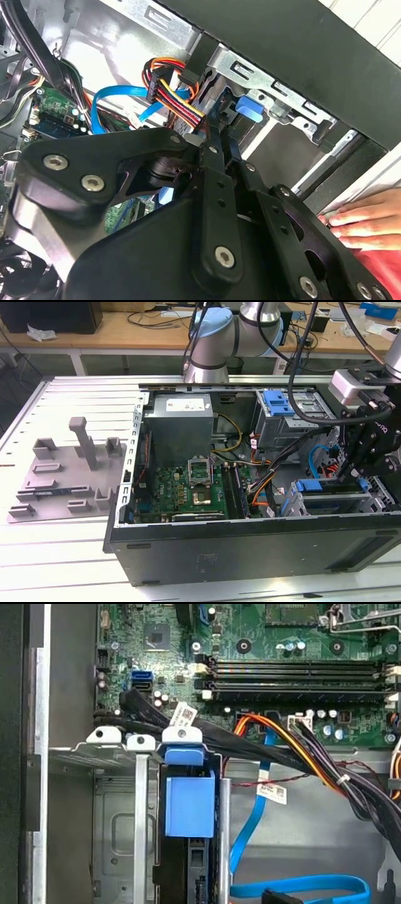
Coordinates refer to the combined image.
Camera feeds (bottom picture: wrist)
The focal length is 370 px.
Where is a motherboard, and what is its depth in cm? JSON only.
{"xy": [279, 618], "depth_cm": 29.9}
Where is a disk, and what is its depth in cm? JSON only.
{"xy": [190, 840], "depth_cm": 16.6}
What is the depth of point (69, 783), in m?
0.249
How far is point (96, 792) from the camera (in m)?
0.314
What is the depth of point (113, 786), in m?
0.313
